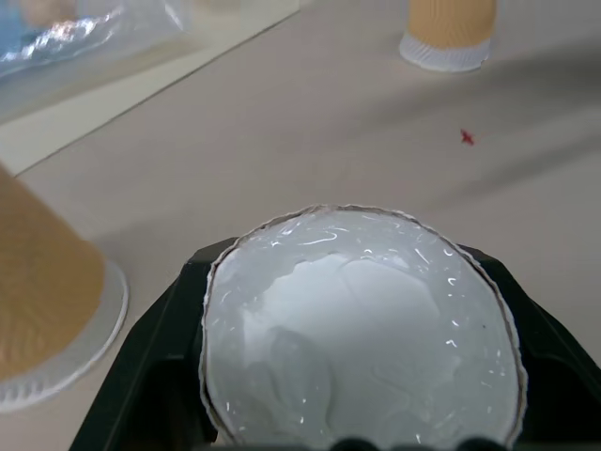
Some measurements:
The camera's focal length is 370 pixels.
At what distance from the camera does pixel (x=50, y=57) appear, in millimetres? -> From the viewpoint of this photo, pixel (x=50, y=57) is 284 millimetres away.
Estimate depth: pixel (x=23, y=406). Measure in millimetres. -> The estimated depth of pixel (x=23, y=406) from the camera is 138 millimetres.
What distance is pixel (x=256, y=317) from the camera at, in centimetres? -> The z-distance from the camera to pixel (x=256, y=317) is 6.5 centimetres.
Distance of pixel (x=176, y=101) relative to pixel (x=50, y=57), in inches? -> Pixel (x=50, y=57) and pixel (x=176, y=101) are 4.2 inches apart.
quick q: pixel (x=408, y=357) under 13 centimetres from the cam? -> Yep.
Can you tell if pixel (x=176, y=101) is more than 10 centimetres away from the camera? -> Yep.
